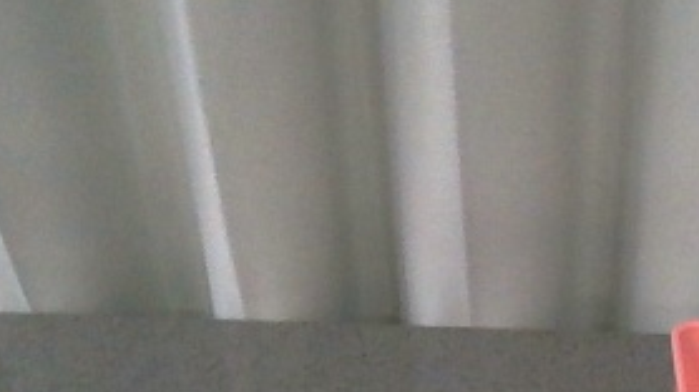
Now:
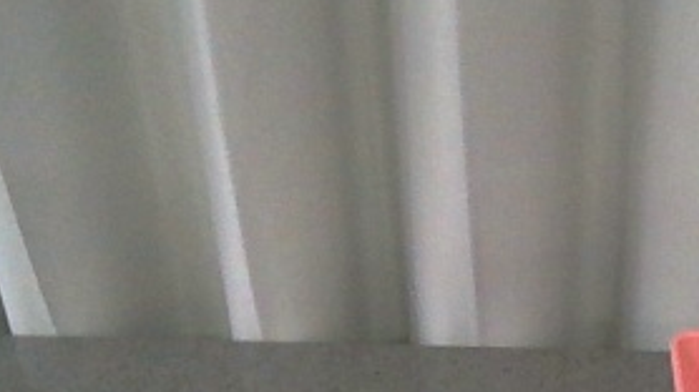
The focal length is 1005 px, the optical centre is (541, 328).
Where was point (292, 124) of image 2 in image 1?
[275, 94]
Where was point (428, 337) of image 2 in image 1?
[418, 318]
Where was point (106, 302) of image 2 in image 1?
[83, 278]
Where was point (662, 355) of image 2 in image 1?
[661, 339]
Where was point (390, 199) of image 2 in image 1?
[379, 173]
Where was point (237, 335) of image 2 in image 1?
[218, 313]
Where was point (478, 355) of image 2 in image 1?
[470, 337]
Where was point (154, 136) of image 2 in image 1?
[130, 105]
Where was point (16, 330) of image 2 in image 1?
out of view
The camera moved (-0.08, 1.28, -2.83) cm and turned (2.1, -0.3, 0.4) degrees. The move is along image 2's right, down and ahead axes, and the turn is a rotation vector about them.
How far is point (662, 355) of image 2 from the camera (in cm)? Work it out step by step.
In image 1: (661, 339)
Lens distortion: small
With the camera's turn undone = (661, 339) rotated by (-2.1, 0.3, -0.4) degrees = (667, 375)
Disparity in y = 375 - 355 = 20 px
Pixels from centre = 375 - 328 = 47 px
Depth = (focal length * move down - pixels from centre * move ahead) / disparity = (1005 * 1.28 - 47 * (-2.83)) / 20 = (1286.4 - (-133.01)) / 20 = 1419.41 / 20 = 71.0 cm
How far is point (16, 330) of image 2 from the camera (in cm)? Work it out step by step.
In image 1: out of view, so can't triangulate
Depth ≈ 73.9 cm
